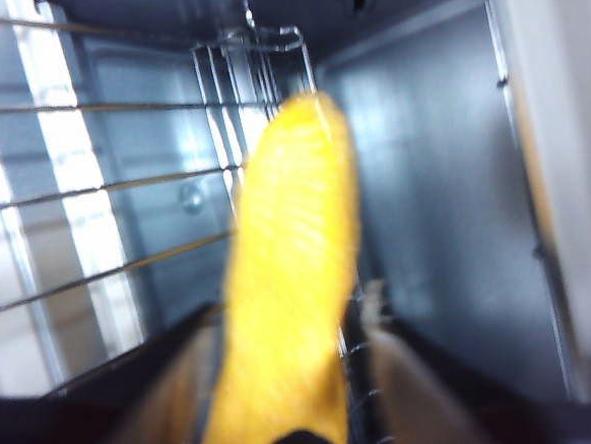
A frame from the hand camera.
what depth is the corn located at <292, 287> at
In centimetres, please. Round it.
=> The z-distance from the camera to the corn located at <292, 287> is 13 centimeters.
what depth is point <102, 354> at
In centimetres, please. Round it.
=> The z-distance from the camera to point <102, 354> is 20 centimeters.
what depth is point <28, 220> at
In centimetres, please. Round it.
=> The z-distance from the camera to point <28, 220> is 18 centimeters.
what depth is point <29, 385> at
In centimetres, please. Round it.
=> The z-distance from the camera to point <29, 385> is 18 centimeters.
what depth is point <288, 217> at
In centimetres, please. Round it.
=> The z-distance from the camera to point <288, 217> is 13 centimeters.
